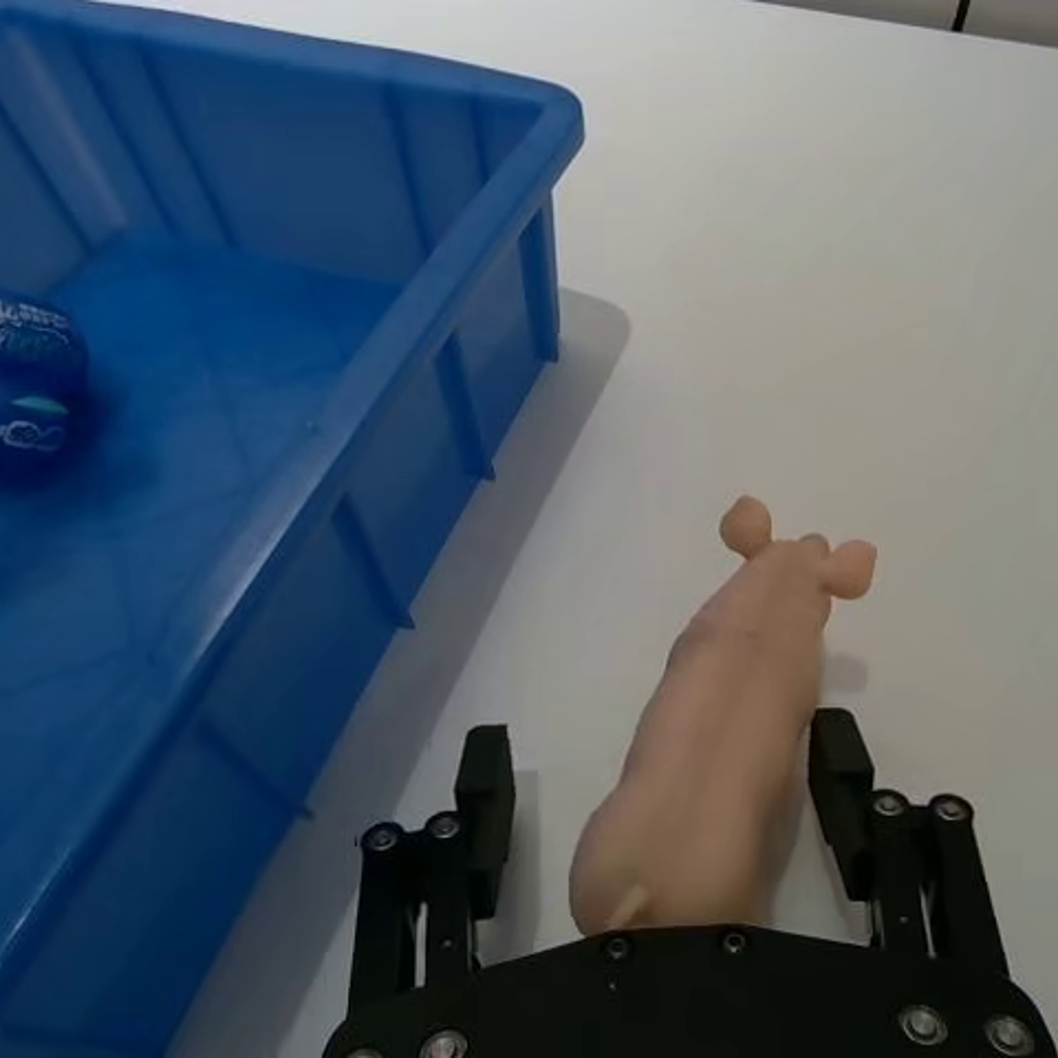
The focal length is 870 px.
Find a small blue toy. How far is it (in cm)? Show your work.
Pixel: (9, 353)
Opposite edges: (11, 294), (11, 477)
Size in pixels = 477 - 294 = 183 px
True size: about 4.5 cm
Depth = focal length * true size / size in pixels = 870 * 4.5 / 183 = 21.4 cm
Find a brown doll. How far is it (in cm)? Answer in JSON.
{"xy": [675, 849], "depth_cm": 13.8}
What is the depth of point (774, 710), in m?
0.150
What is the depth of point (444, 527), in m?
0.219
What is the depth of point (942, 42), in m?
0.372
